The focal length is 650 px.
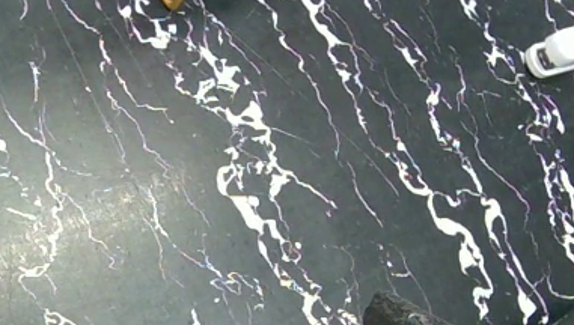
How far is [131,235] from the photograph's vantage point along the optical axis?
399mm

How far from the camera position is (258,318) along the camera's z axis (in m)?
0.421

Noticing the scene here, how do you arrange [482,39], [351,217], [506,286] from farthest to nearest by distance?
1. [482,39]
2. [506,286]
3. [351,217]

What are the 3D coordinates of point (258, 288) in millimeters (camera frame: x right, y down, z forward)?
(-20, 83, 428)

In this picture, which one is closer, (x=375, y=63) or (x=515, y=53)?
(x=375, y=63)

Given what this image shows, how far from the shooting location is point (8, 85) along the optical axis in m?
0.392

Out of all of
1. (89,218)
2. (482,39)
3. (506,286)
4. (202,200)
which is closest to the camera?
(89,218)

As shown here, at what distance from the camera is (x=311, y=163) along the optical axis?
47.7 centimetres

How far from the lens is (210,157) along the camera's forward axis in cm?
44.2

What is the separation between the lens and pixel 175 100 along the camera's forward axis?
44.3 cm

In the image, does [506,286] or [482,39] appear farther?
[482,39]

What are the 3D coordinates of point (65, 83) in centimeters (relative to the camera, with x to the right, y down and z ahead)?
(-14.3, -5.2, 41.0)

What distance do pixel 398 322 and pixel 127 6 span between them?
37.2cm

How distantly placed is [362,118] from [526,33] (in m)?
0.204

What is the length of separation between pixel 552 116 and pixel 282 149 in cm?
26.5

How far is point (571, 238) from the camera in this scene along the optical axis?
0.571 meters

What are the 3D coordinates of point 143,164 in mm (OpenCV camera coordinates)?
(-94, 1, 418)

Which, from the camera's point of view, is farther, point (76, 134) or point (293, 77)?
point (293, 77)

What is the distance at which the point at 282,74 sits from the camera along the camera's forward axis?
1.607ft

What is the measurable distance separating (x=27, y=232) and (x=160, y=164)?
98 millimetres

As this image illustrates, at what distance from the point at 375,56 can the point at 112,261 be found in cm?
26.9

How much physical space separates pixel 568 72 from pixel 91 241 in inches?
17.99

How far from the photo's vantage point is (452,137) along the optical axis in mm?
545
